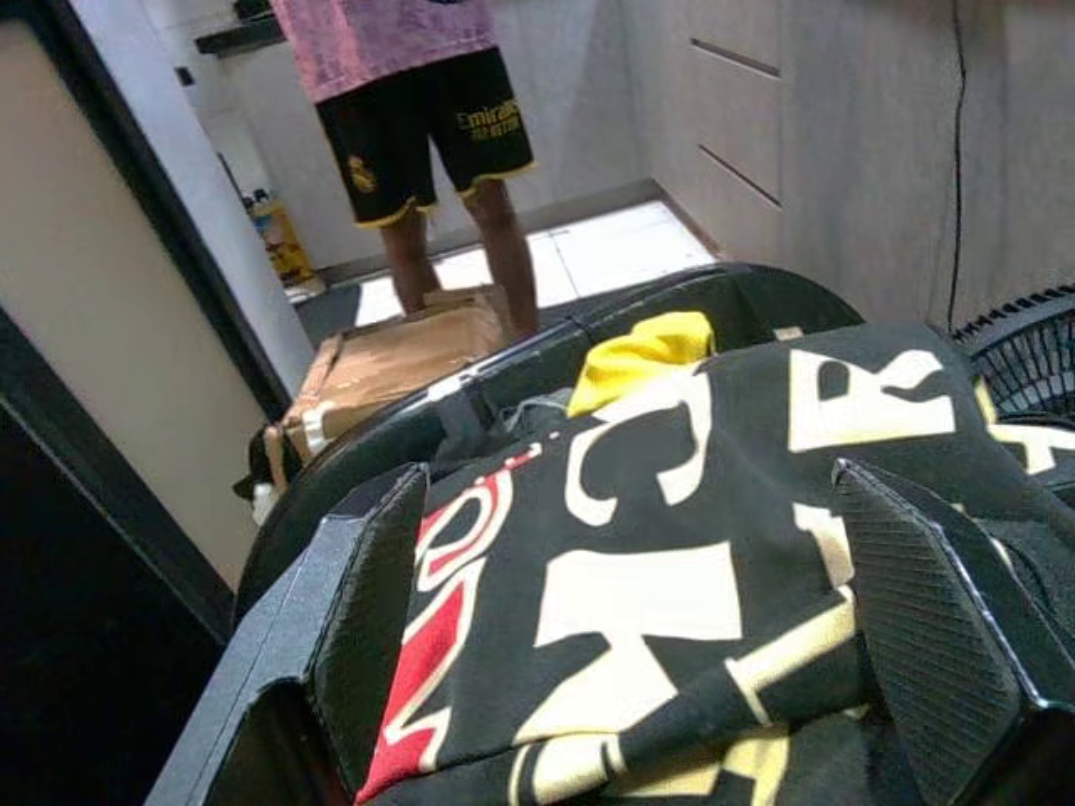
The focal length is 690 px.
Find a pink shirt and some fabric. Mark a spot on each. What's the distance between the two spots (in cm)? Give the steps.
Pink shirt: at (348, 42), depth ≈ 102.6 cm
Fabric: at (665, 343), depth ≈ 31.6 cm
Gap in the image plane ≈ 62.1 cm
Depth gap = 102.6 - 31.6 = 71.0 cm
Distance = sqrt(gap in the image plane^2 + depth gap^2) = sqrt(62.1^2 + 71.0^2) = 94.3 cm
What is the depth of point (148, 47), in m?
0.95
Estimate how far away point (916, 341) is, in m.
0.16
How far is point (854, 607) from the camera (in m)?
0.11
